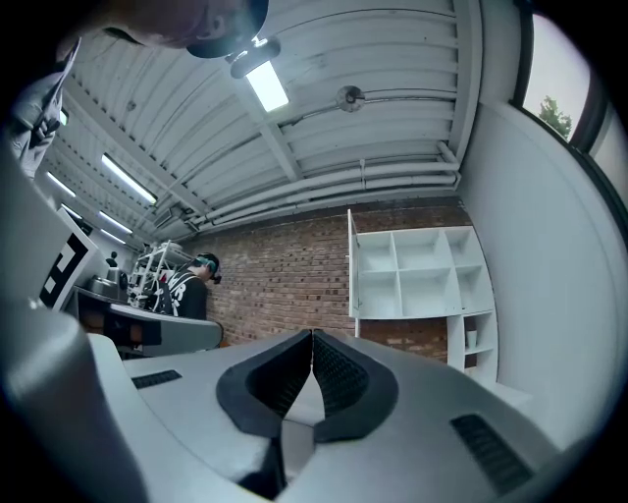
Q: For this image, is the camera closer to the point at (231, 182) or not, when compared with the point at (431, 143)? Yes or no?
A: no
Q: Of the point at (241, 192) and the point at (414, 202), which lies nearer to the camera?
A: Looks like the point at (414, 202).
Q: Can you tell how far the point at (217, 255) is from the camera? Round it.
A: Close to 217 cm.
